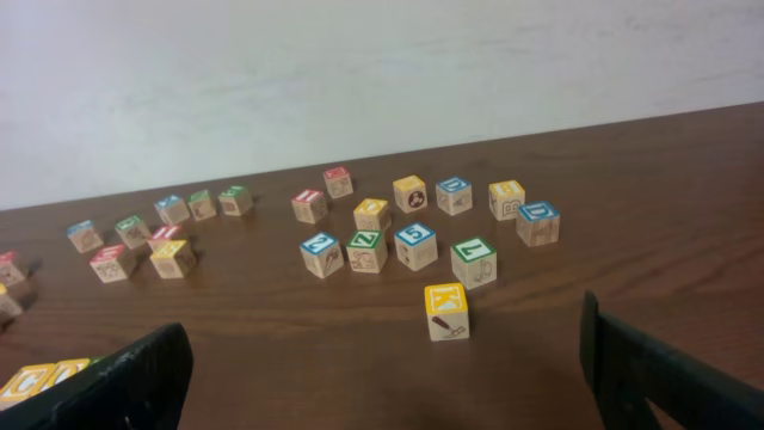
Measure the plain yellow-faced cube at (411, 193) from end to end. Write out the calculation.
True size ≈ 3.8 cm
Opposite edges: (395, 199), (426, 188)
Apparent size = sqrt((426 - 395)^2 + (199 - 188)^2) = 33 px
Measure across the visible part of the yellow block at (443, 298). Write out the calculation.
True size ≈ 3.0 cm
Opposite edges: (425, 301), (464, 296)
Apparent size = sqrt((464 - 425)^2 + (301 - 296)^2) = 39 px
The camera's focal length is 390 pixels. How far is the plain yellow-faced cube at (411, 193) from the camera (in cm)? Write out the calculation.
Depth = focal length * true size / apparent size = 390 * 3.8 / 33 = 44.9 cm
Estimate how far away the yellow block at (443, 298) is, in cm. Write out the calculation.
Depth = focal length * true size / apparent size = 390 * 3.0 / 39 = 30.0 cm
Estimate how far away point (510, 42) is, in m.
0.540
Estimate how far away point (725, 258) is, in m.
0.322
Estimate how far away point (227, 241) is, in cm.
47.9
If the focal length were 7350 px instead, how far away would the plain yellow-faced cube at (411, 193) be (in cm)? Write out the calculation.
Depth = focal length * true size / apparent size = 7350 * 3.8 / 33 = 846.4 cm
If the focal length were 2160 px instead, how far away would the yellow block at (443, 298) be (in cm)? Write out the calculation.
Depth = focal length * true size / apparent size = 2160 * 3.0 / 39 = 166.2 cm
